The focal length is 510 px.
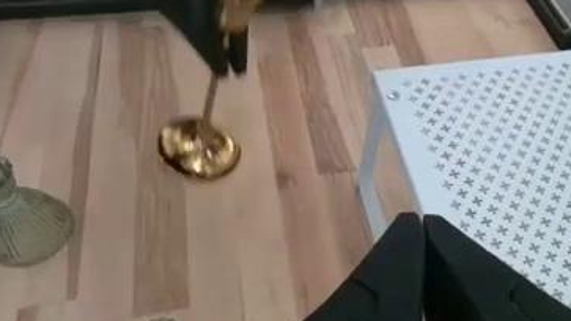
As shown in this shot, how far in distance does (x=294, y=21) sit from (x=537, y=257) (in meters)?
0.473

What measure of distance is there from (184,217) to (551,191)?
32.8cm

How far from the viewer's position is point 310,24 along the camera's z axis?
675mm

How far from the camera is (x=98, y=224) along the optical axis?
19.93 inches

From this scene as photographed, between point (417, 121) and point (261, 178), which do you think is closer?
point (417, 121)

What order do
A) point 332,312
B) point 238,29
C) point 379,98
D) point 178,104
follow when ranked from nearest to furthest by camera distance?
point 332,312, point 238,29, point 379,98, point 178,104

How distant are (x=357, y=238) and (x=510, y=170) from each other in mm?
182

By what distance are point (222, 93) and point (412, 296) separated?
0.551m

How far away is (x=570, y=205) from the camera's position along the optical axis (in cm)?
32.2

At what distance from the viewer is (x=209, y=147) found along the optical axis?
54.9cm

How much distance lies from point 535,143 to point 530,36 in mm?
371

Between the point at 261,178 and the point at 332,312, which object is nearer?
the point at 332,312

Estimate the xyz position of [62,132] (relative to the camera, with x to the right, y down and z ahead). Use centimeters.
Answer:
(-22.6, -2.9, 57.4)

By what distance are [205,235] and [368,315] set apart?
0.442 m

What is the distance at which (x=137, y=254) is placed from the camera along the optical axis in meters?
0.487

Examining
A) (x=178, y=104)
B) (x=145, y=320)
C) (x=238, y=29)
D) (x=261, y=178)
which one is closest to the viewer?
(x=238, y=29)

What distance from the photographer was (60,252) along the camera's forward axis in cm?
49.1

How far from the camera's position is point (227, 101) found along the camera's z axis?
1.956 feet

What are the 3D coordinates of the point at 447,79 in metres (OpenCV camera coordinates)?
(0.129, -0.065, 0.395)

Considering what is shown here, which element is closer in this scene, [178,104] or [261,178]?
[261,178]

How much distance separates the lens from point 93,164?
0.548 meters

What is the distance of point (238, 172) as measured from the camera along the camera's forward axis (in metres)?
0.537

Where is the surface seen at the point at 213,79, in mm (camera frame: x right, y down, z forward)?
(-77, -90, 590)
